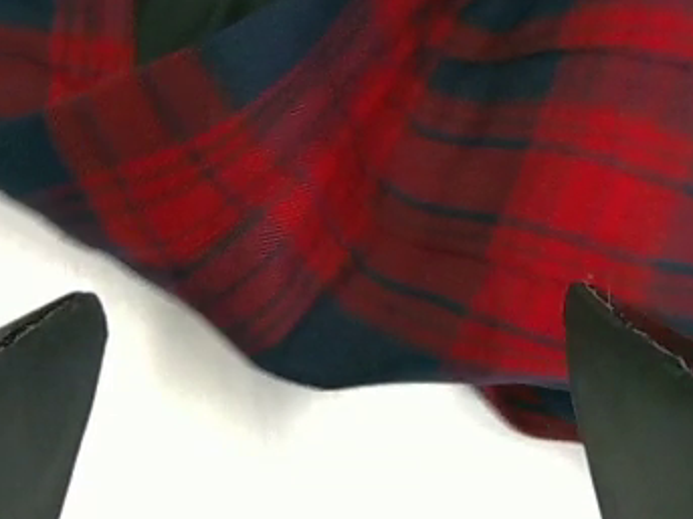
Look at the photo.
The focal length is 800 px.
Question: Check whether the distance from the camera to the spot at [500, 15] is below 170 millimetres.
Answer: No.

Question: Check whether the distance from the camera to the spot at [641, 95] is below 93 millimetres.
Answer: No.

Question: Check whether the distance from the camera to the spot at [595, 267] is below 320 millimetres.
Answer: Yes.

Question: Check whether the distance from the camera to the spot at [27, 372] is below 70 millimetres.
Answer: No.

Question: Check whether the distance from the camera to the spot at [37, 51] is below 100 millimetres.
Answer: No.

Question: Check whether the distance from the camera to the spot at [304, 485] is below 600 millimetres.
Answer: Yes.

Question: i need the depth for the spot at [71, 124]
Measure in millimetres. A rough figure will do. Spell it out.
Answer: One hundred sixty-two millimetres.

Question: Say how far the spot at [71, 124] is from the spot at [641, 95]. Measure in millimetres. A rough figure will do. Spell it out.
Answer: One hundred thirty millimetres.

